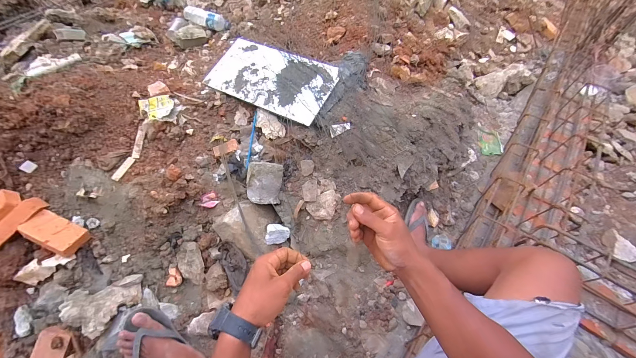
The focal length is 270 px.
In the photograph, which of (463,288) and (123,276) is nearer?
(463,288)

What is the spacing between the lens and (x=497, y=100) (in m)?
1.57

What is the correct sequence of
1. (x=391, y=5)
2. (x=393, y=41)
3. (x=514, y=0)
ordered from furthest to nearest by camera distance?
(x=514, y=0)
(x=391, y=5)
(x=393, y=41)

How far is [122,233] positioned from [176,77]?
683 mm

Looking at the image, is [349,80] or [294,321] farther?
[349,80]

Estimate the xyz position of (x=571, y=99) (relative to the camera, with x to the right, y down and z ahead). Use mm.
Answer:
(1270, -397, 1336)

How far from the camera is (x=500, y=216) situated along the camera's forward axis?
101.4cm

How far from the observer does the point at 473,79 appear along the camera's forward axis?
1.58 metres

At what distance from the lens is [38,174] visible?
88.3 cm

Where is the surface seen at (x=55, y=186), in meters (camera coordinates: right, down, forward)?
(-0.857, 0.025, 0.871)

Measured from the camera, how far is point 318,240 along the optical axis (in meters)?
0.88

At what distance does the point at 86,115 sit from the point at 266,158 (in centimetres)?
62.5

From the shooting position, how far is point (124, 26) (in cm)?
149.7

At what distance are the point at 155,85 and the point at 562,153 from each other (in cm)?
177.0

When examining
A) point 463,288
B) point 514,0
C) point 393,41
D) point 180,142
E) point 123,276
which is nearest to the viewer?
point 463,288

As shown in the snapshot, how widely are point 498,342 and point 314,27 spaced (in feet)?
3.88

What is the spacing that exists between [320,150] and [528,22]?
6.609 feet

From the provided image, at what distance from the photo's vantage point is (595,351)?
79.3 cm

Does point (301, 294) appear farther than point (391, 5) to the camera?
No

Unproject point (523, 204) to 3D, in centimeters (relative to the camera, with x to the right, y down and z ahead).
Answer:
(80.4, 10.0, 104.6)

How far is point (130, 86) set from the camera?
104.4cm

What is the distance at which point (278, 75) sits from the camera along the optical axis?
98.4 cm

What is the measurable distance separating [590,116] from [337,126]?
1207mm
